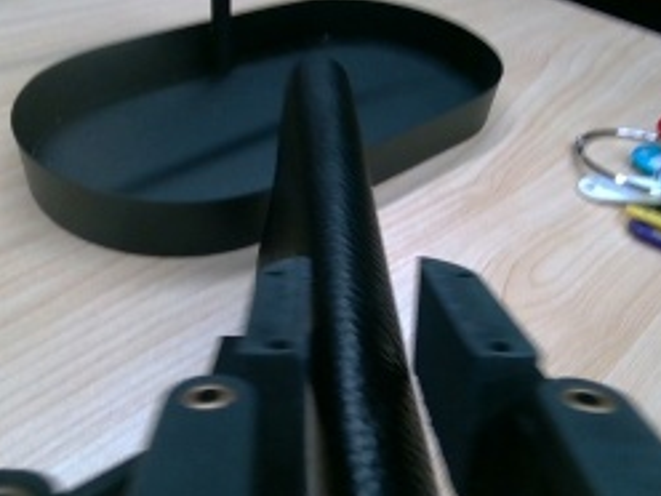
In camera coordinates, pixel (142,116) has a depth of 327 mm.
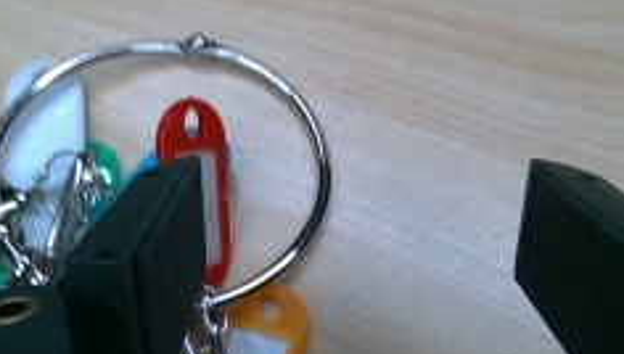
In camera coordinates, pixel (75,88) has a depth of 164 mm.
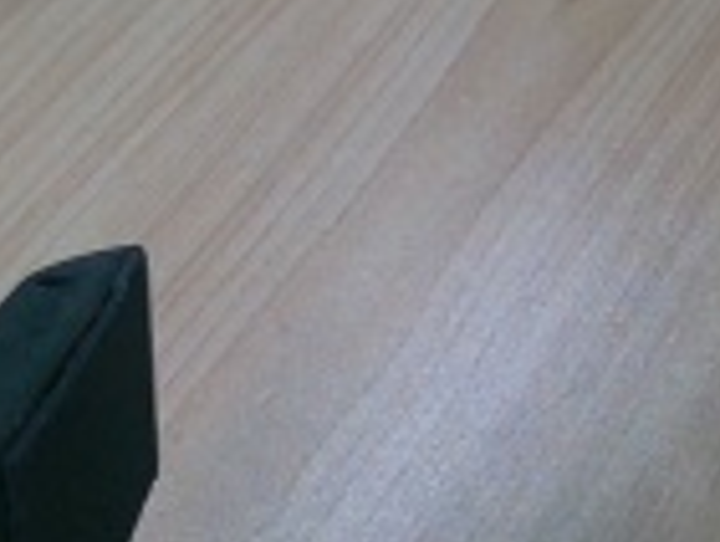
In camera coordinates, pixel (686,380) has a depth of 140 mm.
